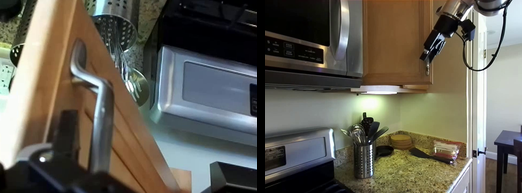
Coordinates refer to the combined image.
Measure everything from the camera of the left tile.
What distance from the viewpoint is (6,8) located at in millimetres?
889

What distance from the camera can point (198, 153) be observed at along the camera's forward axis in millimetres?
860

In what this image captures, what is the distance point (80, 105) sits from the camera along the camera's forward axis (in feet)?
0.600

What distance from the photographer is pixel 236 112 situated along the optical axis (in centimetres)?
79.2

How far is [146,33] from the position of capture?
0.961 meters

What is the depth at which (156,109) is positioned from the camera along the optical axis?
2.514ft

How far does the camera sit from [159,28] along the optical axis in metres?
0.888

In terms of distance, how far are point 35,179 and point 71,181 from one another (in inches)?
0.67

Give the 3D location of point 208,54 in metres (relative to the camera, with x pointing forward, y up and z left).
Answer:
(0.854, 0.100, -0.191)

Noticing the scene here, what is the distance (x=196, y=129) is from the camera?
2.619 feet

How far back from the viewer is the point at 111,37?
73.6cm

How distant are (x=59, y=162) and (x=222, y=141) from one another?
2.724 feet

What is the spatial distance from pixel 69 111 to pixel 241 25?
0.840 m

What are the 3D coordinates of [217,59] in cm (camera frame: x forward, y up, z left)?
(84.8, 8.8, -21.1)

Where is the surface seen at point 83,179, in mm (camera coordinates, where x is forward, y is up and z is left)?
(97, -23, 12)

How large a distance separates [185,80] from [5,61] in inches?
17.78
